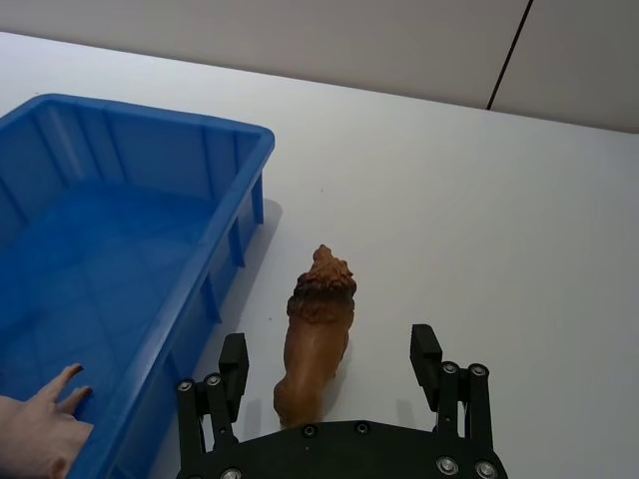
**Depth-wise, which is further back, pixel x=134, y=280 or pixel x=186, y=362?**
Pixel x=134, y=280 sits farther back.

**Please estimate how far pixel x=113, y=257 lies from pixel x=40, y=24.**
About 449 millimetres apart.

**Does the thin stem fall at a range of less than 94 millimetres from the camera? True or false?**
I don't see the thin stem anywhere in the frame.

